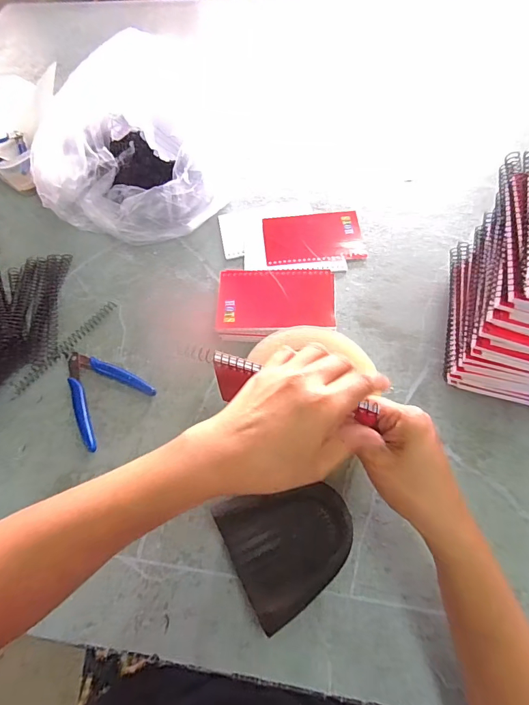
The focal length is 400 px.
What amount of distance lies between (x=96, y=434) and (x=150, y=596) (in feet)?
0.519

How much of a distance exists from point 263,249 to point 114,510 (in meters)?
0.374

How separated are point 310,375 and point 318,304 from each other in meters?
0.203

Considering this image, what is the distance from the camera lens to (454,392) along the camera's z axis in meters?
0.430

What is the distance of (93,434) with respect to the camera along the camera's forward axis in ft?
1.399

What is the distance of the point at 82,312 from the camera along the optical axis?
499 mm

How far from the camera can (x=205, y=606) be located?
1.190ft

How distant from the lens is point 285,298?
45.5cm

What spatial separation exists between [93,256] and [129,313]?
0.117m

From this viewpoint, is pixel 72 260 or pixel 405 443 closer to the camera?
pixel 405 443

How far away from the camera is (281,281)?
463 millimetres

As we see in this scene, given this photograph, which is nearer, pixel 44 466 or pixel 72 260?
pixel 44 466

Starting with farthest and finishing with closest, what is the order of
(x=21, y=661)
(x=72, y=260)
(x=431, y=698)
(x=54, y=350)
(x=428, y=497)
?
(x=21, y=661), (x=72, y=260), (x=54, y=350), (x=431, y=698), (x=428, y=497)

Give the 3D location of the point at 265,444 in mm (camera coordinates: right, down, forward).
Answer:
(0, 51, 239)

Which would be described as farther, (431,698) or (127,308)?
(127,308)

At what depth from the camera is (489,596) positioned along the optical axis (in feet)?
0.897

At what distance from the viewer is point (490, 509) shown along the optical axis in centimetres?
38.3

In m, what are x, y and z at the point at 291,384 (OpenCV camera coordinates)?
(0.016, 0.018, 0.252)

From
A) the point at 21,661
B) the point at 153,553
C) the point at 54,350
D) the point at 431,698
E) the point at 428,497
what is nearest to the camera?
the point at 428,497

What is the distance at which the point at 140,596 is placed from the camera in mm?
371

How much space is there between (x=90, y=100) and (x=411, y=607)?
681 millimetres

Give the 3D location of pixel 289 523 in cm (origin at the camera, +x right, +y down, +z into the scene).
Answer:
(2.1, 14.3, 36.4)
